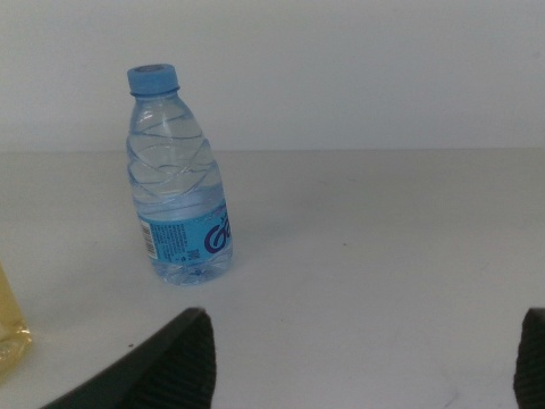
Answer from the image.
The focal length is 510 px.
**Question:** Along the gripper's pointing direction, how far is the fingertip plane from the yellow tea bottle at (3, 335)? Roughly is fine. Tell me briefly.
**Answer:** Roughly 18 cm.

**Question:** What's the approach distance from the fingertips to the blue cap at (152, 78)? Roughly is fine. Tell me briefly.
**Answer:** 24 cm more.

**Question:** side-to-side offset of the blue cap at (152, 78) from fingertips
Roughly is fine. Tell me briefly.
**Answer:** It's 13 cm to the left.

